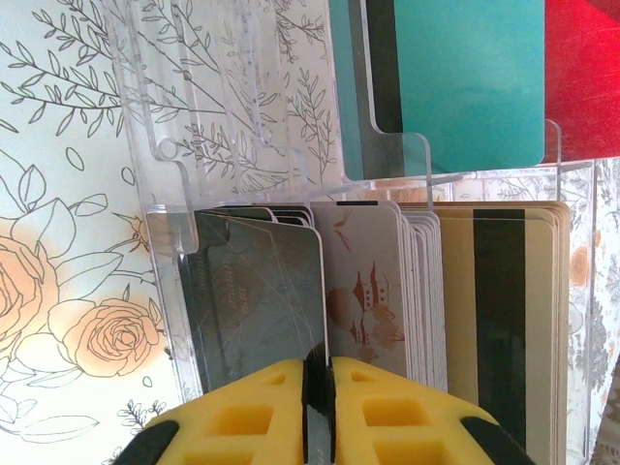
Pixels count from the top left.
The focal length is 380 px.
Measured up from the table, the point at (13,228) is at 0.0 centimetres.
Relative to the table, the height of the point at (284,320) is 6.3 centimetres.
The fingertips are 6.6 centimetres off the table.
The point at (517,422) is 8.5 centimetres above the table.
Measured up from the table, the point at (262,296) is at 5.6 centimetres.
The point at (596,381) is 0.0 centimetres above the table.
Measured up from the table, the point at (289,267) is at 6.7 centimetres.
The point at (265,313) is 5.6 centimetres above the table.
